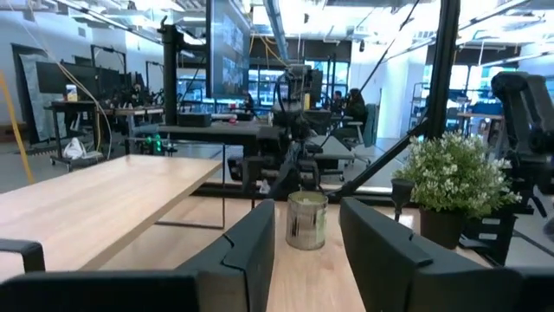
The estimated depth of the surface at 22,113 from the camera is 405 centimetres.
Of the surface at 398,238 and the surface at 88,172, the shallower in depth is the surface at 398,238.
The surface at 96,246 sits 22 centimetres from the camera.
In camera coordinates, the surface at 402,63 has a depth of 454 centimetres.
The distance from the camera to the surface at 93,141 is 417 centimetres.
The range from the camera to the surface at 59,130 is 398 centimetres.
